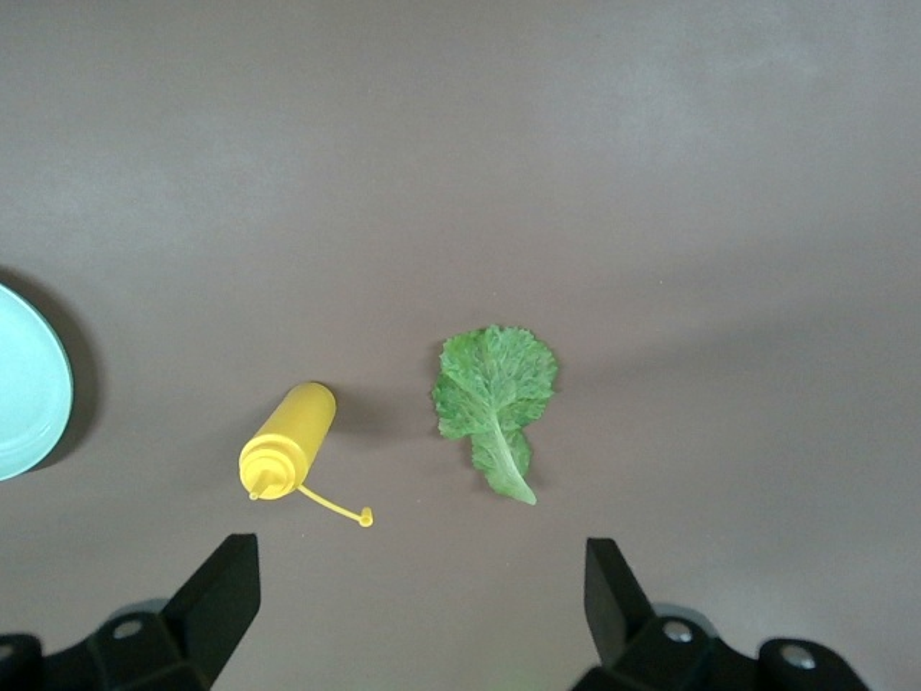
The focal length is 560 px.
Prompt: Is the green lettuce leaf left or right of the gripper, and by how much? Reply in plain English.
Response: The off-center distance of the green lettuce leaf from the gripper centerline is 4.2 centimetres to the right.

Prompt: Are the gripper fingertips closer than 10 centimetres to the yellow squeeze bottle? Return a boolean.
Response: False

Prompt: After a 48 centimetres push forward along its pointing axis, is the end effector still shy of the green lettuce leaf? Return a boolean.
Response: False

